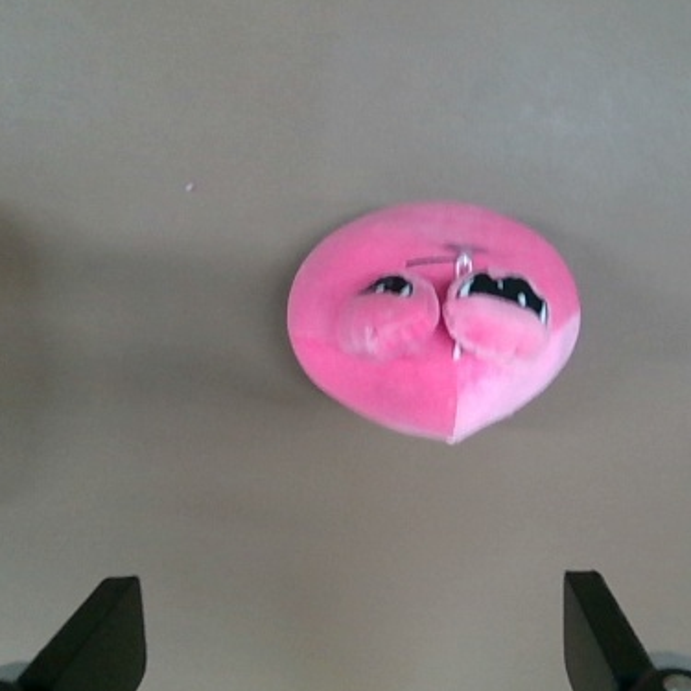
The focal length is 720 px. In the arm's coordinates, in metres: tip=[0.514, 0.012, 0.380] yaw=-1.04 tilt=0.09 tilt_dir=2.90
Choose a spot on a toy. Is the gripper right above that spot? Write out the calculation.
Toy: at (435, 327)
Going straight down, the gripper lands at: (406, 356)
Error right in the picture ≈ 0.017 m
Error up in the picture ≈ 0.023 m
Picture right, in the arm's axes = (cos(yaw), sin(yaw)) = (cos(-1.04), sin(-1.04)) = (0.506, -0.862)
Picture up, in the arm's axes = (-sin(yaw), cos(yaw)) = (0.862, 0.506)
Move = error right × picture right + error up × picture up = 0.017 × (0.506, -0.862) + 0.023 × (0.862, 0.506) = (0.028, -0.003) m
Goal = tip + move = (0.514, 0.012) + (0.028, -0.003) = (0.542, 0.009) m
Distance to move = √(0.028² + (-0.003)²) = 0.028 m
Lined up (within 0.02 m)? 0.028 ≥ 0.02, so no
